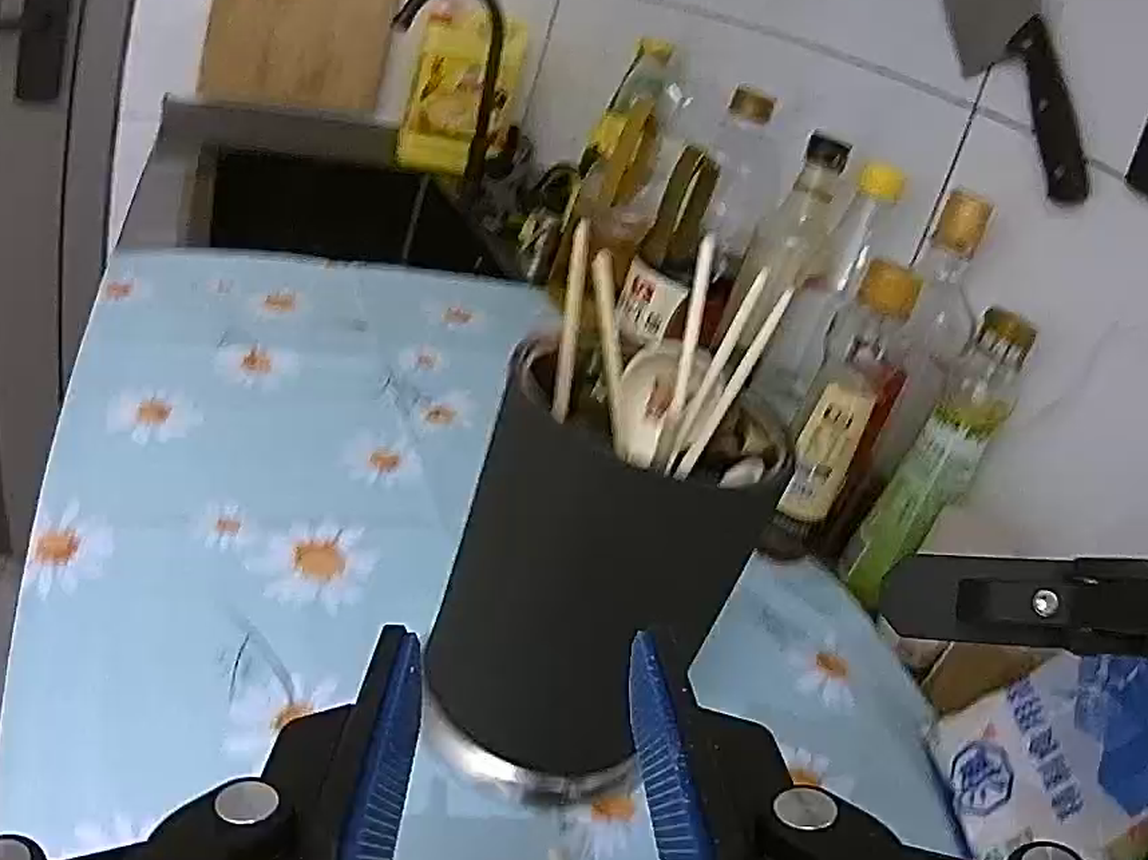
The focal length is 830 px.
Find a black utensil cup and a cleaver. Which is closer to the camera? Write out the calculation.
Black utensil cup: at (582, 551), depth ≈ 26.3 cm
Cleaver: at (992, 7), depth ≈ 43.5 cm
Compare the depths: 26.3 < 43.5
Answer: black utensil cup
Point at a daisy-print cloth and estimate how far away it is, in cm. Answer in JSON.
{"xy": [270, 442], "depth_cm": 48.2}
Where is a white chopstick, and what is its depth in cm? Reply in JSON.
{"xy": [567, 364], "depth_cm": 30.8}
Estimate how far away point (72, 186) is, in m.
1.034
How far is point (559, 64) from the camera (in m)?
1.084
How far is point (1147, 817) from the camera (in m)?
0.292
